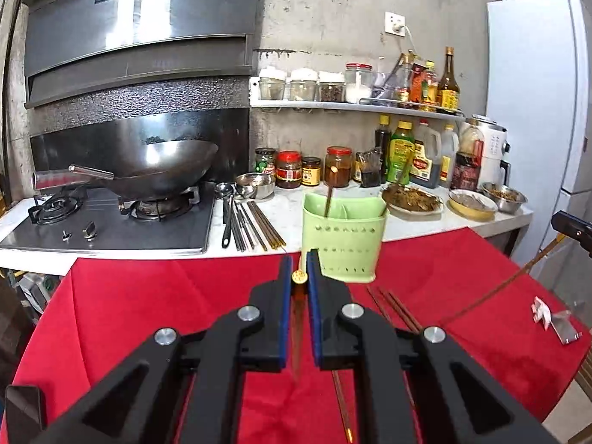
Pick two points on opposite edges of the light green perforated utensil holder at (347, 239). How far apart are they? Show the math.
True span ~ 13.4 cm
Opposite edges: (302, 236), (382, 241)
Apparent span = sqrt((382 - 302)**2 + (241 - 236)**2) = 80 px
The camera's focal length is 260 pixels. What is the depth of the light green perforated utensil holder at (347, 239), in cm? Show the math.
Depth = focal length * true span / apparent span = 260 * 13.4 / 80 = 43.5 cm
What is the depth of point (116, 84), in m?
0.638
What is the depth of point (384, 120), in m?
0.883
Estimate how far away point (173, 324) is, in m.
0.333
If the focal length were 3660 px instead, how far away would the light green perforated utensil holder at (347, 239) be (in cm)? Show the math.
Depth = focal length * true span / apparent span = 3660 * 13.4 / 80 = 613.0 cm
